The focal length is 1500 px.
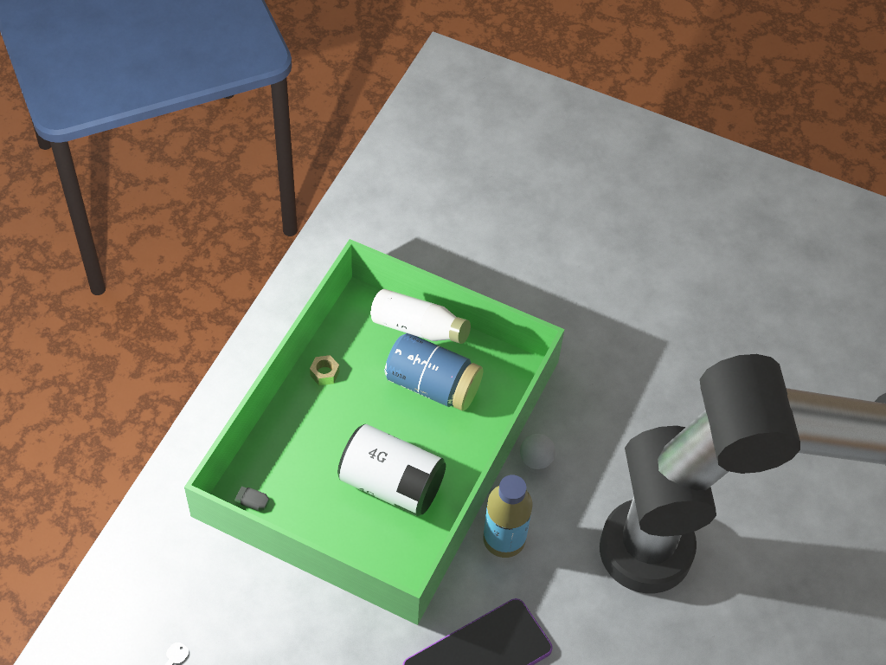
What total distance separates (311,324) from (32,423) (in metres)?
0.950

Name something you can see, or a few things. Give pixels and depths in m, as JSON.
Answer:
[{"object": "bottle", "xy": [418, 317], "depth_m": 1.824}, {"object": "key", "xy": [176, 654], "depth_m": 1.673}]

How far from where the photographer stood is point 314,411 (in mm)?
1853

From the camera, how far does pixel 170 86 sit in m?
2.476

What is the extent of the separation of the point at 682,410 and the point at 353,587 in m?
0.477

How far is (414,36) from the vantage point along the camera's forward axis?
319.5 centimetres

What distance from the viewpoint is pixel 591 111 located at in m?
2.149

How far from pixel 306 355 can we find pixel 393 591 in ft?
1.209

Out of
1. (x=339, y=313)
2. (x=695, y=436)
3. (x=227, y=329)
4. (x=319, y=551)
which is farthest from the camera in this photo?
(x=227, y=329)

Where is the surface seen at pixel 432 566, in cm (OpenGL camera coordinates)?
(-1.2, -26.0, -166.5)

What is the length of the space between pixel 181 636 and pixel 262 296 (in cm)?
47.3

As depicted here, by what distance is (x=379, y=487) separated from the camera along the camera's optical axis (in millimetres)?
1741

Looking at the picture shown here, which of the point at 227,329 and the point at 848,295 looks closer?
the point at 848,295

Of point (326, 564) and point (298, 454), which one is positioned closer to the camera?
point (326, 564)

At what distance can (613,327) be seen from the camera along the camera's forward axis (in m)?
1.943

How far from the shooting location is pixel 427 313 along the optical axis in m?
1.821

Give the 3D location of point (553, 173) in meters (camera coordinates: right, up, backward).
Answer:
(0.153, 0.221, -2.083)

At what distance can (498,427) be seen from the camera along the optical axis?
1851 mm
